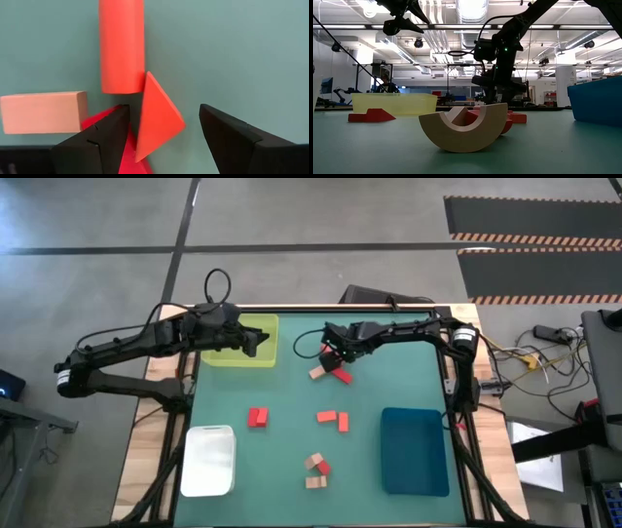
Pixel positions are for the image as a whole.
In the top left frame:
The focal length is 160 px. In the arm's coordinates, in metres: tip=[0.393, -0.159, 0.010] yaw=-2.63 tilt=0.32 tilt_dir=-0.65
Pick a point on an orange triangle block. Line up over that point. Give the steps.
Orange triangle block: pixel (156, 116)
Where the gripper would land: (169, 112)
Offset right in the picture ≈ -0.007 m
Offset up in the picture ≈ 0.000 m
Picture right, in the arm's axes = (cos(yaw), sin(yaw)) = (cos(-2.63), sin(-2.63)) = (-0.872, -0.490)
Picture up, in the arm's axes = (-sin(yaw), cos(yaw)) = (0.490, -0.872)
Move = offset right × picture right + offset up × picture up = -0.007 × (-0.872, -0.490) + 0.000 × (0.490, -0.872) = (0.006, 0.003) m
Goal = tip + move = (0.393, -0.159) + (0.006, 0.003) = (0.399, -0.156) m
Distance to move = √(0.006² + 0.003²) = 0.007 m
Lined up to begin with (within 0.02 m)? 0.007 < 0.02, so yes
